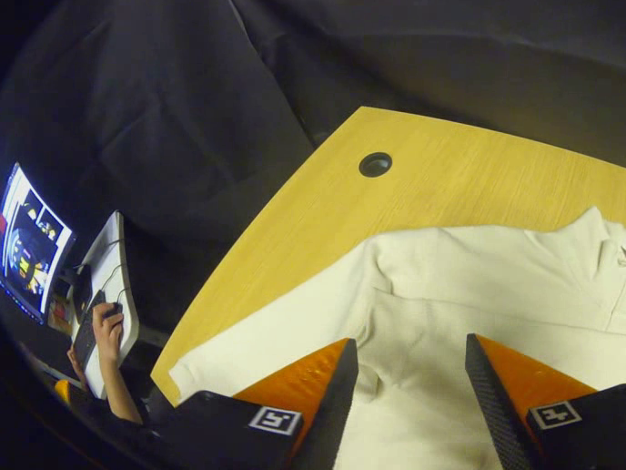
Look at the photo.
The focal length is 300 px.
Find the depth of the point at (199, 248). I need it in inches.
Around 44.6in

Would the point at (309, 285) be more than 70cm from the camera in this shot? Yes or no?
No

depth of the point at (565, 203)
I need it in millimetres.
Around 266mm

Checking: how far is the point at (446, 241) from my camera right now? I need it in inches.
Around 12.4in

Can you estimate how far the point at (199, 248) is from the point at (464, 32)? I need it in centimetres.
Around 114.9cm

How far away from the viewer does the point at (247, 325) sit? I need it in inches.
Around 15.8in

